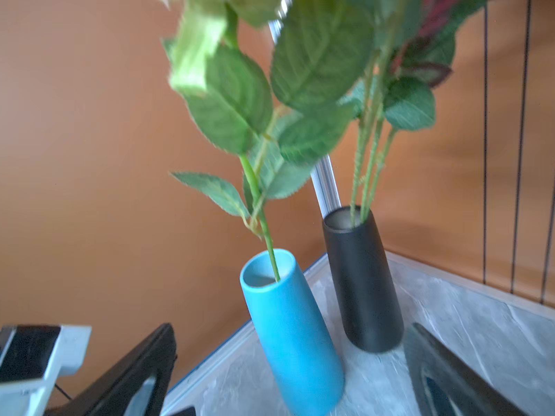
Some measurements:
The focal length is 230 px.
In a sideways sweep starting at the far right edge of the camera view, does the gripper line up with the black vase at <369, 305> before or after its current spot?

before

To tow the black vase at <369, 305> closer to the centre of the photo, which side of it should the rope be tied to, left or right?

left

